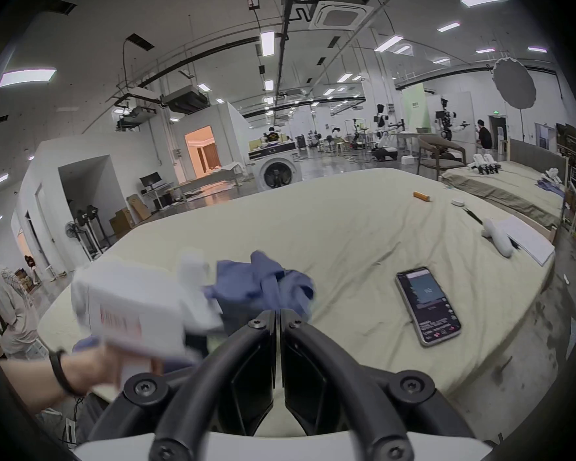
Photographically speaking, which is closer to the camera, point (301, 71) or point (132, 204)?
point (132, 204)

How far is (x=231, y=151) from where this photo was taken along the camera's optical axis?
20.943ft

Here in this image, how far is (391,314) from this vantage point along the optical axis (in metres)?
0.243

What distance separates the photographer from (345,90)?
685.2 cm

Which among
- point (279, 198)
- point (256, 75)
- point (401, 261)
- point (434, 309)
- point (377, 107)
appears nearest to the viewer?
point (434, 309)

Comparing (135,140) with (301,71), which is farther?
(301,71)

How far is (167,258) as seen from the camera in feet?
1.900

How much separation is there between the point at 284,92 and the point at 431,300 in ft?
30.175

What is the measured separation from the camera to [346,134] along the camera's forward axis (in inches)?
287.76

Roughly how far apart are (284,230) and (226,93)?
9.497 meters

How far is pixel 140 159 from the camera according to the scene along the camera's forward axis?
467.6cm

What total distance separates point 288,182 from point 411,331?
2.278 metres

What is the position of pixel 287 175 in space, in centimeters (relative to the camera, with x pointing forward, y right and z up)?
(229.4, -0.4, 70.4)

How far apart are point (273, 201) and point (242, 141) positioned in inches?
275.27

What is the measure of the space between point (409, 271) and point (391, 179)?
71.9 cm

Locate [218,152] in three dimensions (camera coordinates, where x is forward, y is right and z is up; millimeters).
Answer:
(6320, -2612, 2948)

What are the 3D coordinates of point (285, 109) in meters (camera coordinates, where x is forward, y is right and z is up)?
(7.061, -0.081, 5.304)

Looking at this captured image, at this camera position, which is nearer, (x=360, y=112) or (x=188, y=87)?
(x=188, y=87)

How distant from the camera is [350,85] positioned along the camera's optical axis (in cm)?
668.2

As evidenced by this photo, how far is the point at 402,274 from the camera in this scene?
0.971 feet

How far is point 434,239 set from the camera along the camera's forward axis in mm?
363

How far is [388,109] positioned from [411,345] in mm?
7816

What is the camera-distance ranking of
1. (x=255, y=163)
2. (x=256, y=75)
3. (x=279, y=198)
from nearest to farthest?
1. (x=279, y=198)
2. (x=255, y=163)
3. (x=256, y=75)
